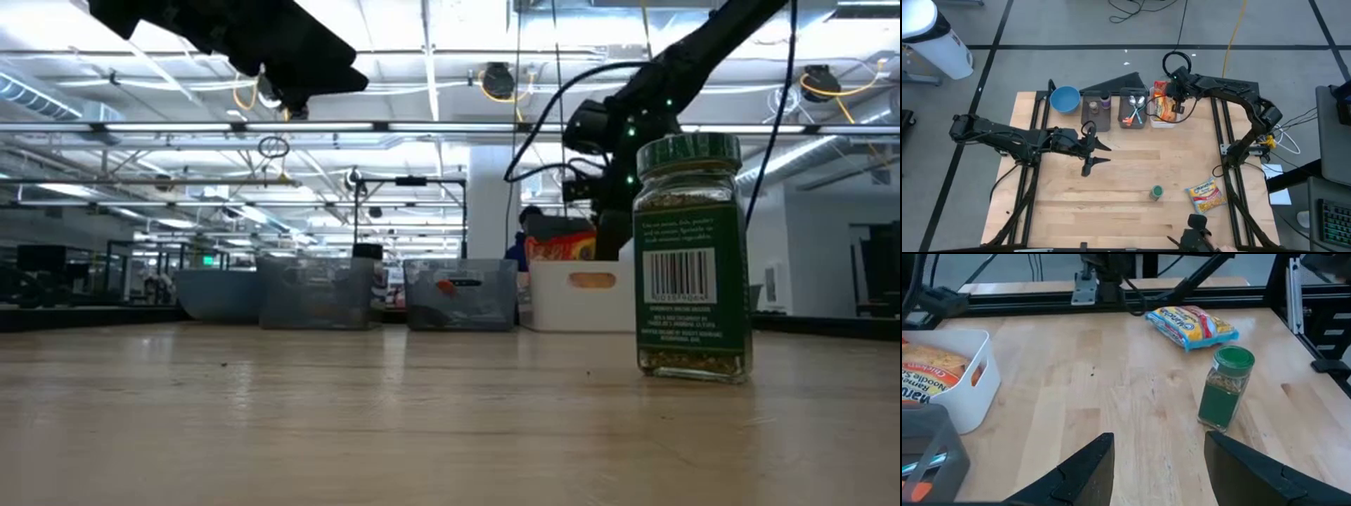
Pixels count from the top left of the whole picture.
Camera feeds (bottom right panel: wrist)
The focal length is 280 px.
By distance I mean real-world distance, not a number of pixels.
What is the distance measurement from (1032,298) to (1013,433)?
1.231 ft

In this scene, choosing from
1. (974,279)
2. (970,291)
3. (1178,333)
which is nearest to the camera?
(1178,333)

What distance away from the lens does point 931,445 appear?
26.6cm

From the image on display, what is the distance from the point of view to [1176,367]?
0.466 meters

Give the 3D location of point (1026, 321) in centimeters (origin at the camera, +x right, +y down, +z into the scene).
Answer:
(-21.0, -12.3, 59.2)

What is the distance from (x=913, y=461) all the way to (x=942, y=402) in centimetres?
8.8

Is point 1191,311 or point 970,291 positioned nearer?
point 1191,311

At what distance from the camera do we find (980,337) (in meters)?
0.411

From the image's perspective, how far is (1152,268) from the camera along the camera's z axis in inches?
37.99

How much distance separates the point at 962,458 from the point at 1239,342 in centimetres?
47.4

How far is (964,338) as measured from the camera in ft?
1.361

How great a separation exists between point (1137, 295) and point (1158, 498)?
463 millimetres

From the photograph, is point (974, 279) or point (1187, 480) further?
point (974, 279)

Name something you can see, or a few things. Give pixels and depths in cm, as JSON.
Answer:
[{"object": "jar", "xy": [1224, 388], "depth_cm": 31.7}]

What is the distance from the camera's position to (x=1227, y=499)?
8.4cm

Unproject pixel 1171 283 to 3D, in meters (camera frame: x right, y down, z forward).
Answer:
(0.112, -0.241, 0.704)

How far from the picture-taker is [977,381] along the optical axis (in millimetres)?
370

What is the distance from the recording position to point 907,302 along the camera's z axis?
0.332 m
